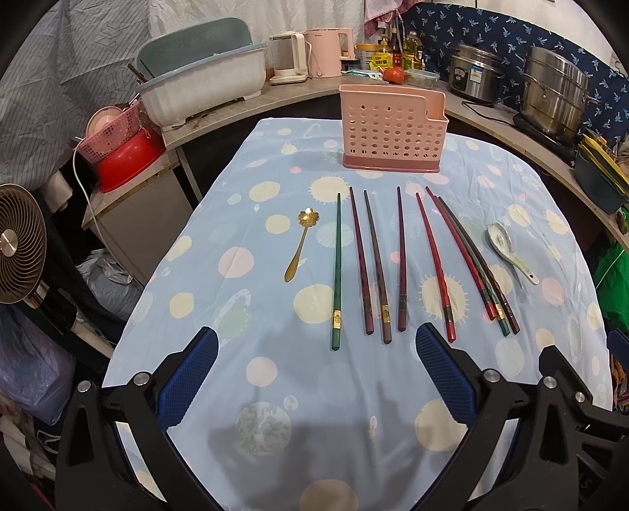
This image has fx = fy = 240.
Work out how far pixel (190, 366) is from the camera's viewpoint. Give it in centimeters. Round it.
roughly 8 centimeters
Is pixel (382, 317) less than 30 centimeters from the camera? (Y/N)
Y
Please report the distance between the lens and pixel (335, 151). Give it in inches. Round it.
roughly 18 inches
